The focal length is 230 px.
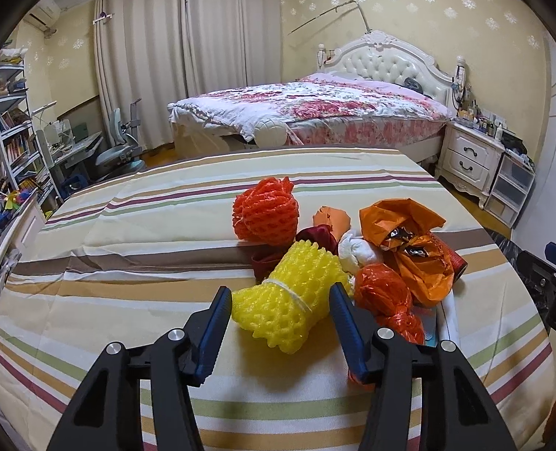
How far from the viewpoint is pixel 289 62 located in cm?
270.9

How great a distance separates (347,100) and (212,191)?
0.95m

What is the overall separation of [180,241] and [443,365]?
0.761 ft

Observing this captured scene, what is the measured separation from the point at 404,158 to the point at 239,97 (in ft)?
3.21

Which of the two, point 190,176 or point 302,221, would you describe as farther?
point 190,176

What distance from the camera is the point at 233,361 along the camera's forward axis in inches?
4.86

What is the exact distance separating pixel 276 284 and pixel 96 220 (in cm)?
31.7

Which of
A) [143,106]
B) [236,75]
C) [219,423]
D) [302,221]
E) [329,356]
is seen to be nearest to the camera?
[219,423]

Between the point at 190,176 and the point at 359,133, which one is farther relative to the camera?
the point at 359,133

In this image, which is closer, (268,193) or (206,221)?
(268,193)

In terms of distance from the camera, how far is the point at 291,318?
110mm

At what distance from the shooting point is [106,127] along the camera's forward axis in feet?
6.00

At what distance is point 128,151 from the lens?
1.67 meters

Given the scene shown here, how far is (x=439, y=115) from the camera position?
3.647 ft

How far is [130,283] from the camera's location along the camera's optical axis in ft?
0.57

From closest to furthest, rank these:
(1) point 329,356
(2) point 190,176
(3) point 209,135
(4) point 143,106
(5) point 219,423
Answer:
(5) point 219,423, (1) point 329,356, (2) point 190,176, (3) point 209,135, (4) point 143,106

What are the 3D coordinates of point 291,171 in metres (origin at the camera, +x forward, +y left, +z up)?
(0.322, -0.020, 0.079)

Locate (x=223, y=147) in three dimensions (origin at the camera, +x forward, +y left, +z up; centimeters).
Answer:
(86.7, 22.4, 32.0)

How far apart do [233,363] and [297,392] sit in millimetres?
45

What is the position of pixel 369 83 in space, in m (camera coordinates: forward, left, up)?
(1.632, -0.822, 1.312)

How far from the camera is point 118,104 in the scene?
5.905 ft

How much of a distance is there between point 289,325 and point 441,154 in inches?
76.81

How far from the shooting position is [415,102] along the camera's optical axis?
3.844 ft
